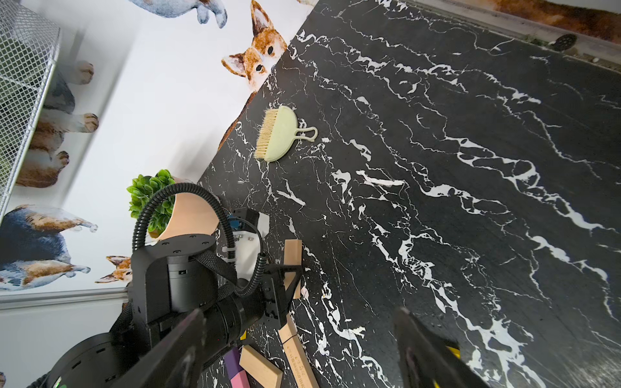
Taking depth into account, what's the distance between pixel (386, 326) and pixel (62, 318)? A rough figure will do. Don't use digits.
Ninety-eight centimetres

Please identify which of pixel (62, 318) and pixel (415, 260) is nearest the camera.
Pixel (415, 260)

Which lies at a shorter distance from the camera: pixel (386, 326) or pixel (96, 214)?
Pixel (386, 326)

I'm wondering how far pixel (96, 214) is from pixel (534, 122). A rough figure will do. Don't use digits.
Ninety-two centimetres

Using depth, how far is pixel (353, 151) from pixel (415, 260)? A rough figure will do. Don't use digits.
Eighteen centimetres

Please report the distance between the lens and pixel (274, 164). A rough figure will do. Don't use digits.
Forty-seven centimetres

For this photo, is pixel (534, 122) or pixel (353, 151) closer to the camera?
Pixel (534, 122)

